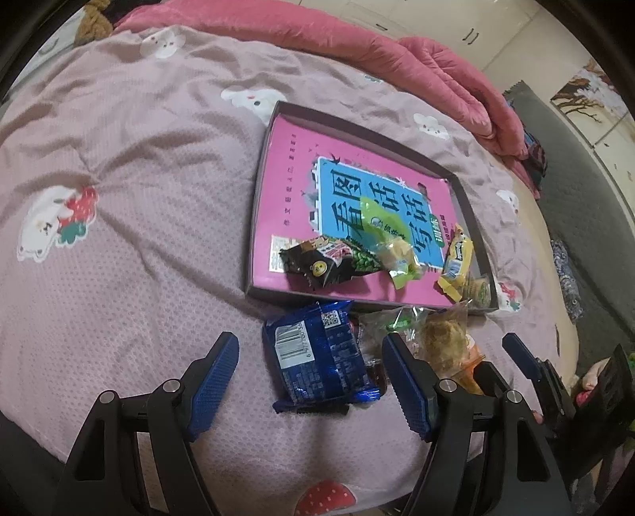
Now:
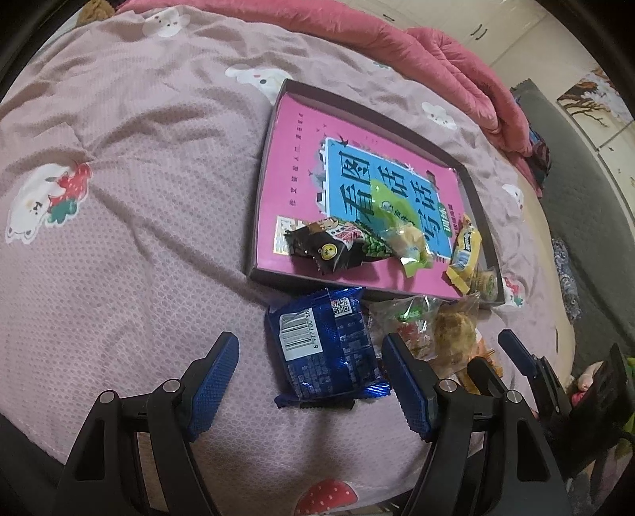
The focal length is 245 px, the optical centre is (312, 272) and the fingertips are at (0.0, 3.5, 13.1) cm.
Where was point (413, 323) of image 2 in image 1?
[402, 332]
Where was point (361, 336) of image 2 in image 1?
[350, 345]
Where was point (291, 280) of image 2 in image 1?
[285, 296]
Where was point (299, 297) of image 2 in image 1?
[293, 311]
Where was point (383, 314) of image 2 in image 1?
[374, 325]
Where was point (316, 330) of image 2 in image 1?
[308, 340]
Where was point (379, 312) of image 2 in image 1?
[369, 322]
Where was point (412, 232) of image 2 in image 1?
[401, 246]
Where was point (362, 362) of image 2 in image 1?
[352, 369]
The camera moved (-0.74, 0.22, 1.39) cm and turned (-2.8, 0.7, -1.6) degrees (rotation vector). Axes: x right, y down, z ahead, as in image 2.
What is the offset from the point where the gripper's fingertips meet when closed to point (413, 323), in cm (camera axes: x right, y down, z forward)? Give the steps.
Match in image 1: (402, 332)
Lens distortion: too large to triangulate
Depth: about 15.8 cm
Right of the camera: about 7.0 cm
Down from the camera: about 3.6 cm
From the fingertips = (right, down, depth) - fingertips = (7.0, 3.6, 15.8) - (0.0, 3.5, 13.1) = (7.0, 0.1, 2.7) cm
Between the fingers? no
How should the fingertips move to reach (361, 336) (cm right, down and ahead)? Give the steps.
Match in image 1: (350, 345)
Lens distortion: small
With the camera's turn undone = (350, 345) rotated by (2.8, -0.7, 1.6) degrees = (345, 333)
Disparity in x = 345 - 361 = -16 px
Pixels from centre = 345 - 312 = 33 px
Depth = (focal length * move right - pixels from centre * move ahead) / disparity = (245 * (-0.74) - 33 * 1.39) / (-16) = (-181.3 - 45.87) / (-16) = -227.17 / (-16) = 14.2 cm
Right of the camera: about 2.9 cm
Down from the camera: about 3.9 cm
From the fingertips = (right, down, depth) - fingertips = (2.9, 3.9, 14.2) - (0.0, 3.5, 13.1) = (2.9, 0.4, 1.1) cm
Between the fingers? maybe
